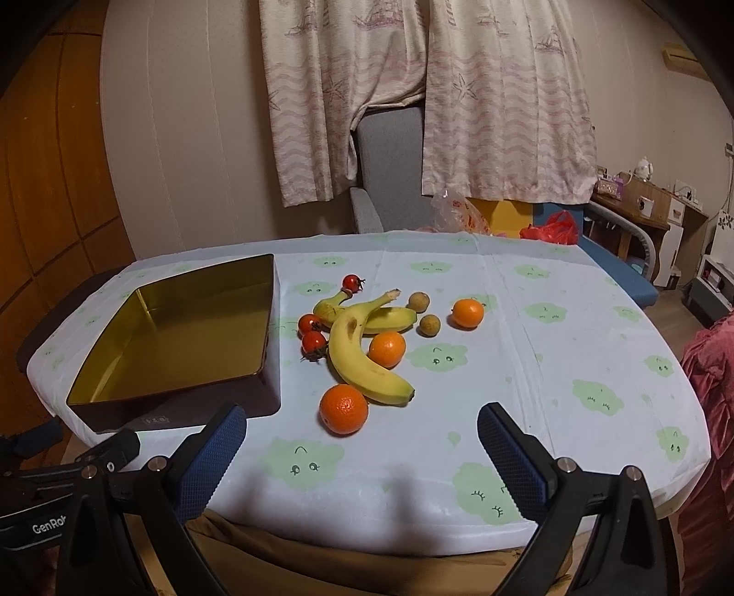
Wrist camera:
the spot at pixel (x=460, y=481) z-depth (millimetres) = 176
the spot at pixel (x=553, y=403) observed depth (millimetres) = 217
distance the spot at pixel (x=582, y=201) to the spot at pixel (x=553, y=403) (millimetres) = 1366
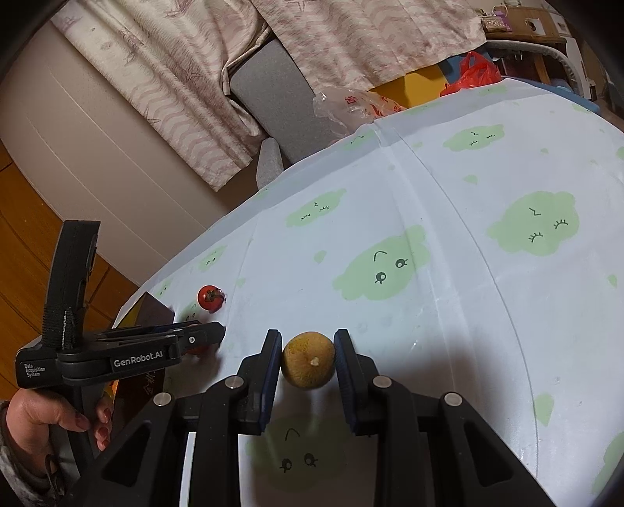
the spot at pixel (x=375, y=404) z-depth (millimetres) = 70
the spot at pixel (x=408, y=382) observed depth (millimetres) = 93
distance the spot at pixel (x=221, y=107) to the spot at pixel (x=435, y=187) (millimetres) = 934
